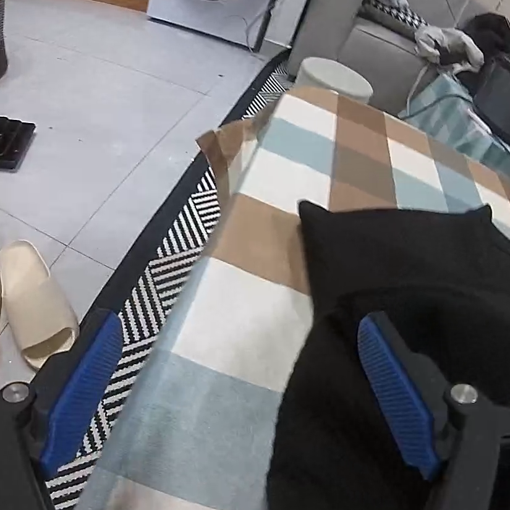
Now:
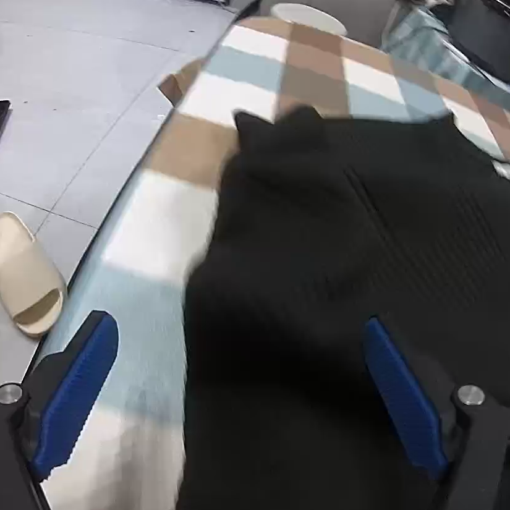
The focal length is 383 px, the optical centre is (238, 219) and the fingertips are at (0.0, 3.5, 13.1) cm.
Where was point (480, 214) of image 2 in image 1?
[507, 308]
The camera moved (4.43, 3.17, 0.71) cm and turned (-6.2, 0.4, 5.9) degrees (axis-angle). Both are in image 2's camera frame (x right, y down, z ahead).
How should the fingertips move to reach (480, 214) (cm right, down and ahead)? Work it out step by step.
Match in image 1: (507, 308)
Lens distortion: too large to triangulate
Estimated depth ~ 21.1 cm
Right of the camera ~ 15.6 cm
Down from the camera ~ -0.3 cm
Offset = (right, down, depth) - fingertips = (15.6, -0.3, 21.1) - (0.0, 3.5, 13.1) = (15.6, -3.8, 8.0) cm
Would the fingertips close on that exact spot? no
